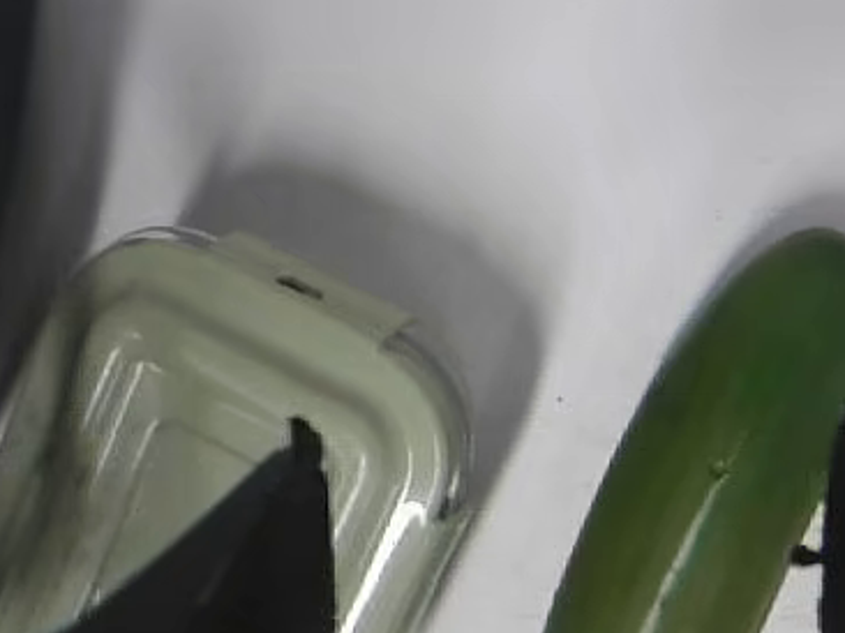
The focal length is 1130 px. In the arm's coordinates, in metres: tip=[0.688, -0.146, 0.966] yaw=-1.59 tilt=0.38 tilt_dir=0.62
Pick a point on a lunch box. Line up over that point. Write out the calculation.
Lunch box: at (144, 488)
Where the gripper would land: (708, 318)
Gap right in the picture ≈ -0.124 m
Gap up in the picture ≈ -0.037 m
Picture right, in the arm's axes = (cos(yaw), sin(yaw)) = (cos(-1.59), sin(-1.59)) = (-0.019, -1.000)
Picture up, in the arm's axes = (-sin(yaw), cos(yaw)) = (1.000, -0.019)
Move = gap right × picture right + gap up × picture up = -0.124 × (-0.019, -1.000) + (-0.037) × (1.000, -0.019) = (-0.035, 0.125) m
Goal = tip + move = (0.688, -0.146) + (-0.035, 0.125) = (0.653, -0.021) m
Length of the move = √((-0.035)² + 0.125²) = 0.130 m
Lined up already (within 0.02 m)? 0.130 ≥ 0.02, so no
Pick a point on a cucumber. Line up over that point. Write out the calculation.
Cucumber: at (707, 534)
Where the gripper would land: (708, 318)
Gap right in the picture ≈ 0.002 m
Gap up in the picture ≈ -0.047 m
Picture right, in the arm's axes = (cos(yaw), sin(yaw)) = (cos(-1.59), sin(-1.59)) = (-0.019, -1.000)
Picture up, in the arm's axes = (-sin(yaw), cos(yaw)) = (1.000, -0.019)
Move = gap right × picture right + gap up × picture up = 0.002 × (-0.019, -1.000) + (-0.047) × (1.000, -0.019) = (-0.047, -0.001) m
Goal = tip + move = (0.688, -0.146) + (-0.047, -0.001) = (0.641, -0.147) m
Length of the move = √((-0.047)² + (-0.001)²) = 0.047 m
Lined up already (within 0.02 m)? 0.047 ≥ 0.02, so no
